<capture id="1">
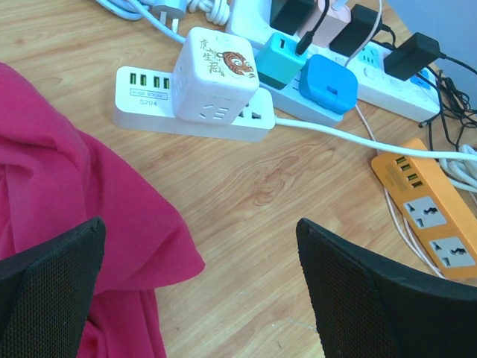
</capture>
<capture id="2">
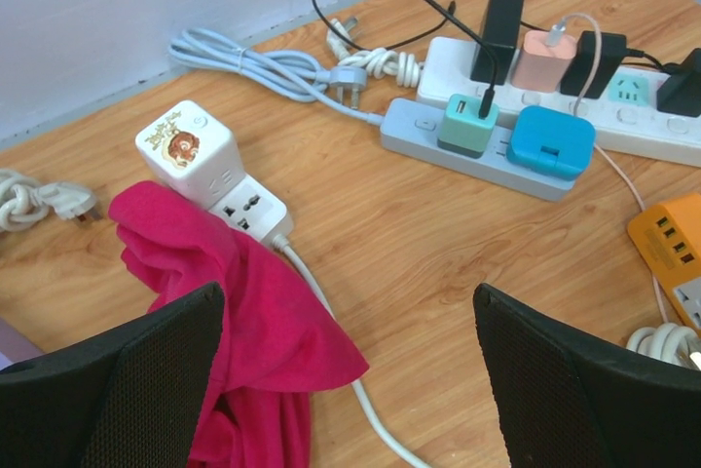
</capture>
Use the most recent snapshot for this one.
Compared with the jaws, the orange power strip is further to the right in the image.
